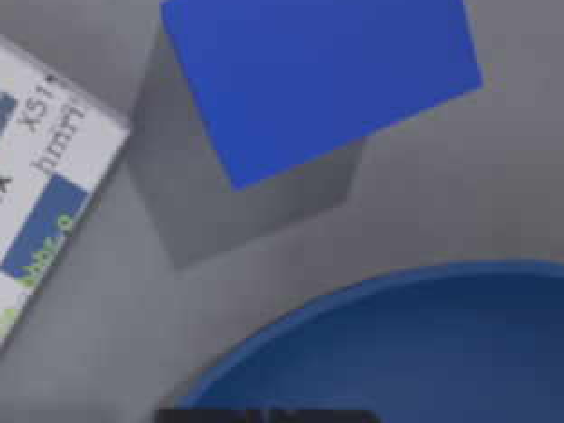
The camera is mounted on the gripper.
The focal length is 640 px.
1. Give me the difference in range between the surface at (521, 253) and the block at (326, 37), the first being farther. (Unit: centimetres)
8.0 centimetres
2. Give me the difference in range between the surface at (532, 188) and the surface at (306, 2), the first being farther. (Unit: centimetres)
7.7 centimetres
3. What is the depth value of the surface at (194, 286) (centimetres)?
18.8 centimetres
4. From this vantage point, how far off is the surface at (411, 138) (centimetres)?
18.9 centimetres
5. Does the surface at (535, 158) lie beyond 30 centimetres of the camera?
No
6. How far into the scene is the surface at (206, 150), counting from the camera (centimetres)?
17.9 centimetres
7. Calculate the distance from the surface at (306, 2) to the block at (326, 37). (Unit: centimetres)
0.7 centimetres
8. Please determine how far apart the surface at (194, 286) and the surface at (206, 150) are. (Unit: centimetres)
4.0 centimetres
